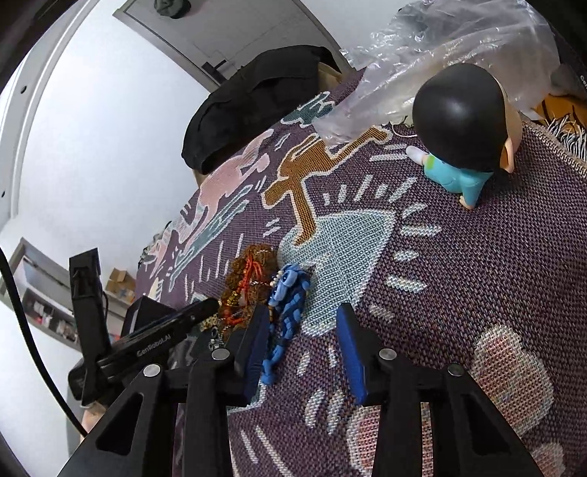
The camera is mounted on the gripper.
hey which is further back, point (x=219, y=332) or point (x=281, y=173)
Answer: Point (x=281, y=173)
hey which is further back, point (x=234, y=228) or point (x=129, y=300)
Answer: Point (x=129, y=300)
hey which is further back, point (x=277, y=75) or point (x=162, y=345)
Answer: Point (x=277, y=75)
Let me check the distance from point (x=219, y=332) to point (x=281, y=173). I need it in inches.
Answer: Approximately 8.7 in
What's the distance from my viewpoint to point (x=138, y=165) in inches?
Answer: Approximately 59.3 in
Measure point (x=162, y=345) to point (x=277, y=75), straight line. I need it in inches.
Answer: Approximately 23.2 in
